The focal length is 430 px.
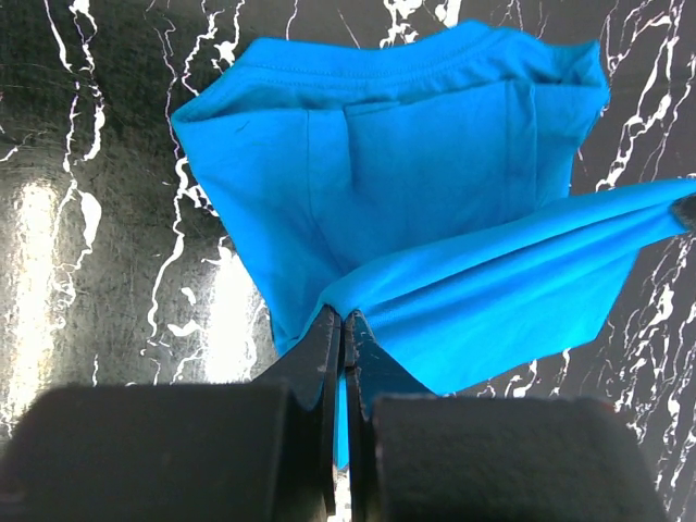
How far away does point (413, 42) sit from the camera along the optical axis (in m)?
0.25

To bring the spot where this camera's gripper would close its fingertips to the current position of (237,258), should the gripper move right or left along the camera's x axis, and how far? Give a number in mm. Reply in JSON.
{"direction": "left", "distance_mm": 63}

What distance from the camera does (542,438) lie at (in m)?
0.03

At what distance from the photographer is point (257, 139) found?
0.733 feet

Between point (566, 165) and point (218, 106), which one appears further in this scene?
point (566, 165)

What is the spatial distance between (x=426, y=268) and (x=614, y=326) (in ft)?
1.07

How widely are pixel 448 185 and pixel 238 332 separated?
0.522 feet

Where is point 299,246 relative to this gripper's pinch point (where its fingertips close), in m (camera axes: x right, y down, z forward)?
(-0.026, -0.030, 0.088)

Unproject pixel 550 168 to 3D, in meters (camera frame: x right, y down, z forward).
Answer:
(0.139, -0.067, 0.292)

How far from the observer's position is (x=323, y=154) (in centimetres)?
23.6

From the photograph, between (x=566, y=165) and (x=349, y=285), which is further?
(x=566, y=165)

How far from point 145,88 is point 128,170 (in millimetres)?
41

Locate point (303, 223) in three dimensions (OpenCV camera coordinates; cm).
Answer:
(-2.6, -2.3, 23.9)

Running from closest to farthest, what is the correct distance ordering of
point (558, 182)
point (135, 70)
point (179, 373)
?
1. point (135, 70)
2. point (179, 373)
3. point (558, 182)

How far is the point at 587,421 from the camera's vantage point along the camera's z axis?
32 millimetres

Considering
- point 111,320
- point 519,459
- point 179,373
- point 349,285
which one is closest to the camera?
point 519,459

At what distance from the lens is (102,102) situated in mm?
203

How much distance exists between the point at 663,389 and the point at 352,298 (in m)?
0.48

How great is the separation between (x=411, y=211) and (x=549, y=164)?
110 mm

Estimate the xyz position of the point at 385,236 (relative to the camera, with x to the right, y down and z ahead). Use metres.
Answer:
(0.022, -0.017, 0.257)

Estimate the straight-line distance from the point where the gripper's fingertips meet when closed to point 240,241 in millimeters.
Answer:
103

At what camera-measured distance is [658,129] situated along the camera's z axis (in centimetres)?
35.2

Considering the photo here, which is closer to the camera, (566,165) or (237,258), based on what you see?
(237,258)

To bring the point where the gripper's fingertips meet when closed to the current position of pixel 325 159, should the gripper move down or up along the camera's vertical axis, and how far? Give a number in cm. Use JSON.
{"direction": "up", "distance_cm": 7.8}

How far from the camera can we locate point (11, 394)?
0.715ft

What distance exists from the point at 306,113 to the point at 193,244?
0.10 metres

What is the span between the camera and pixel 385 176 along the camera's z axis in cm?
25.3
